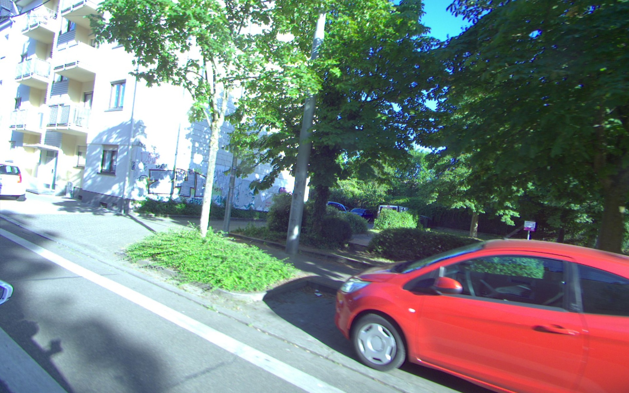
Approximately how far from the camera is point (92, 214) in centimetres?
1168

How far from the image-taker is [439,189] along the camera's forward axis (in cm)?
2319

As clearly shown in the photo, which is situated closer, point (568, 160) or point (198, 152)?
point (568, 160)

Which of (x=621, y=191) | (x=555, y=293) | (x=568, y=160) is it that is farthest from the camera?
(x=621, y=191)

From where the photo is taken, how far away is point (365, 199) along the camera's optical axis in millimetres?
37716

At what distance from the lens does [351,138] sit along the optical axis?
7.45 metres

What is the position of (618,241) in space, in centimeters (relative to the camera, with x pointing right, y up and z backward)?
(595, -68, -636)

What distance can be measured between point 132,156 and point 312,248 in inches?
356

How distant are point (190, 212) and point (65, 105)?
7626 mm

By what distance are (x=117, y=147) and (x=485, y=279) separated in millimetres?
15039

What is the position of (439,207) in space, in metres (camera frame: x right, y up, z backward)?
(13.24, -0.22, -34.68)

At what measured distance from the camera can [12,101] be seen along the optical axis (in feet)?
69.6

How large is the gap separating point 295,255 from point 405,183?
199 feet

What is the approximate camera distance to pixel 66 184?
1713 centimetres

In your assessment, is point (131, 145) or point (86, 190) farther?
point (86, 190)

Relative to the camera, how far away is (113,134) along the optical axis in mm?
14032

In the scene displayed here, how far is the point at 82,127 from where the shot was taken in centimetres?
1506

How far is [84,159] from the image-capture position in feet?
57.3

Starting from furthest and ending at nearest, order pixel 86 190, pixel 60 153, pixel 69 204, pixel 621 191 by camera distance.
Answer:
1. pixel 60 153
2. pixel 86 190
3. pixel 69 204
4. pixel 621 191

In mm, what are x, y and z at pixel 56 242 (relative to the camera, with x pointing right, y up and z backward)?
(-5780, -790, -7192)

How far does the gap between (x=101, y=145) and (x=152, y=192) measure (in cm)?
356

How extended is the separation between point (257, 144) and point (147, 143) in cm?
562

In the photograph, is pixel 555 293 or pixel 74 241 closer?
pixel 555 293
